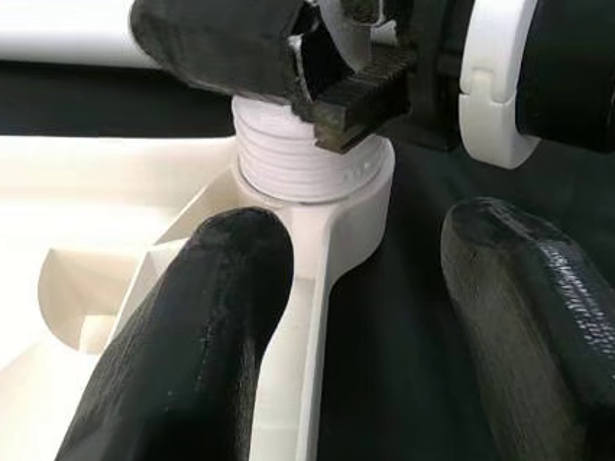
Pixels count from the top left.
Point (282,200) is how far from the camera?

0.180 m.

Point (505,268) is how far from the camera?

0.071 m.

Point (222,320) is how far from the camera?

0.066 m.

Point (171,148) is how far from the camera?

0.194 m.

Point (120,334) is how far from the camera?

0.069 m.

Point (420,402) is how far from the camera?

0.171 m.

